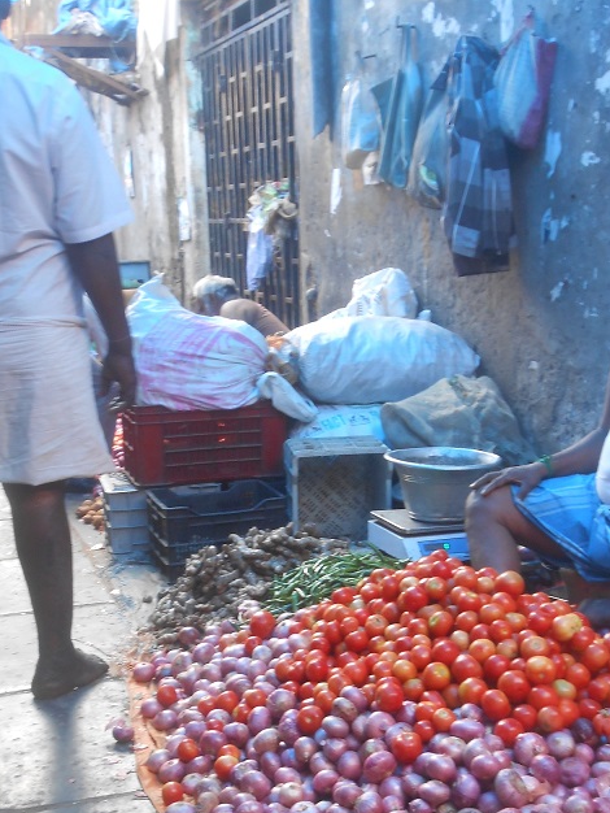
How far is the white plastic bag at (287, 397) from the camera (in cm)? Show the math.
Edges: (260, 376), (314, 419)
Real size ≈ 35.3 cm
Apparent size = √((314 − 260)² + (419 − 376)²) = 69 px
Focal length ≈ 1040 px
Distance = focal length × real size / apparent size = 1040 × 35.3 / 69 = 532.1 cm
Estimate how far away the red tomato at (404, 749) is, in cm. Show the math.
Edges: (407, 731), (406, 764)
Real size ≈ 8.7 cm
Apparent size = √((407 − 406)² + (764 − 731)²) = 33 px
Distance = focal length × real size / apparent size = 1040 × 8.7 / 33 = 274.2 cm
